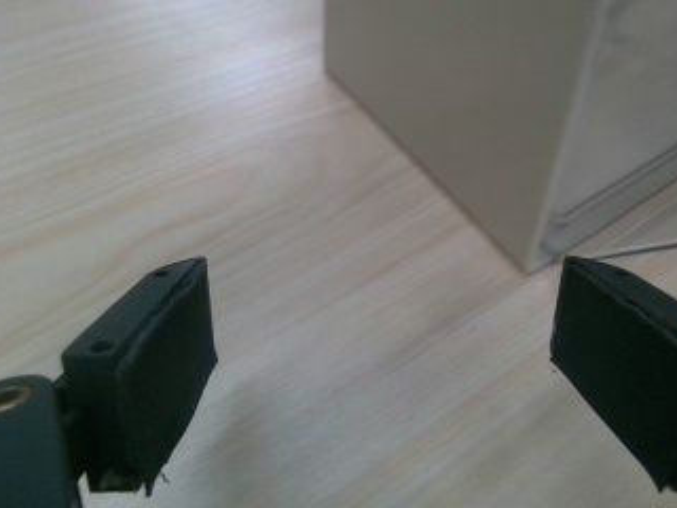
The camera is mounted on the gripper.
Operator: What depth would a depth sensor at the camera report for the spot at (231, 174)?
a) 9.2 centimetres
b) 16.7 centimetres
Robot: b
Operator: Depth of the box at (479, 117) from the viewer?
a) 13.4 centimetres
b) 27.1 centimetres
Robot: a
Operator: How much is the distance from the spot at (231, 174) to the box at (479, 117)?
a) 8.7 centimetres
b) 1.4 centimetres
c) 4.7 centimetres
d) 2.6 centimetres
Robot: a
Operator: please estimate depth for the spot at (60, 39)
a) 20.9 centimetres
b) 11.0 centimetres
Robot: a
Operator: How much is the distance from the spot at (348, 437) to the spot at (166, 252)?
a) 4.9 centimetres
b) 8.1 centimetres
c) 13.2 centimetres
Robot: b
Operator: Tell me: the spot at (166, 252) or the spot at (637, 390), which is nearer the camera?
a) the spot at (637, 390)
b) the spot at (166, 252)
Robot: a
